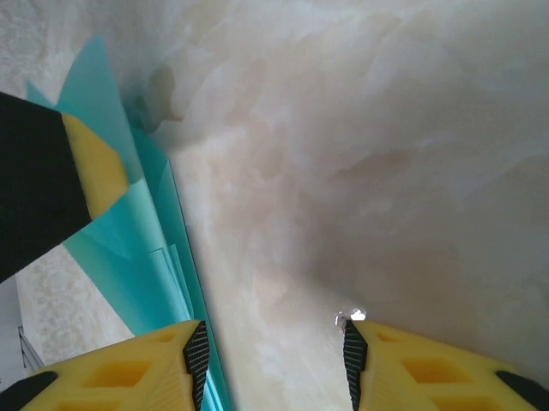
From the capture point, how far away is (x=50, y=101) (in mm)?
276

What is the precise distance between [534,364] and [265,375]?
0.087m

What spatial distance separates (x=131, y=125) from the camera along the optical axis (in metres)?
0.178

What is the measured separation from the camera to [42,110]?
0.330ft

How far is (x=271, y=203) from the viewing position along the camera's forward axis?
4.42 inches

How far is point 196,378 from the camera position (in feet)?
0.281

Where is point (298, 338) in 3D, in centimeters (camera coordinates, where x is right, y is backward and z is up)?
(0.8, -11.1, -4.3)

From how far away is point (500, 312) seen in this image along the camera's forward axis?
0.069 metres

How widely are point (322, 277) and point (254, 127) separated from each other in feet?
0.177

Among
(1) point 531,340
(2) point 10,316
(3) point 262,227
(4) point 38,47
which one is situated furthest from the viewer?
(2) point 10,316

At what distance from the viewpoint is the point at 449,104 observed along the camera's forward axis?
0.233 ft

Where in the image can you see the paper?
(146, 257)

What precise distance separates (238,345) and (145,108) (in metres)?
0.119

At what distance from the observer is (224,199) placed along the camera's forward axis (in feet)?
0.425

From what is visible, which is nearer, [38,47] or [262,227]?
[262,227]

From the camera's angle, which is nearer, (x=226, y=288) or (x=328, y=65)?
(x=328, y=65)

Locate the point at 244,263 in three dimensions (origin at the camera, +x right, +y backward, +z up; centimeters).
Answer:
(-1.1, -12.6, -2.0)
